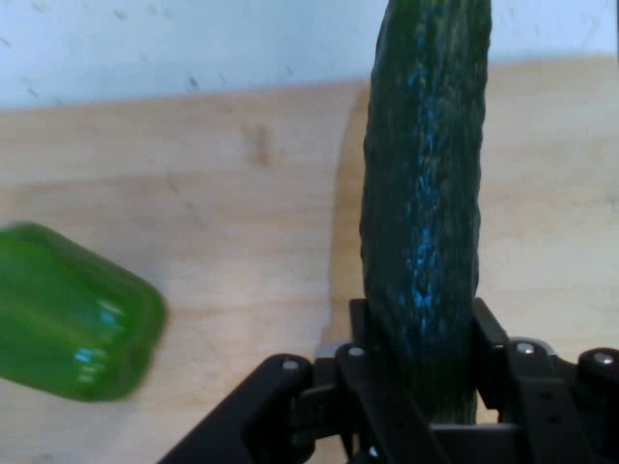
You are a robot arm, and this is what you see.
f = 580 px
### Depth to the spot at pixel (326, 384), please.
13.8 centimetres

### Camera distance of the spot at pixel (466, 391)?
15.9 centimetres

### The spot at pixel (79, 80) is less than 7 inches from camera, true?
no

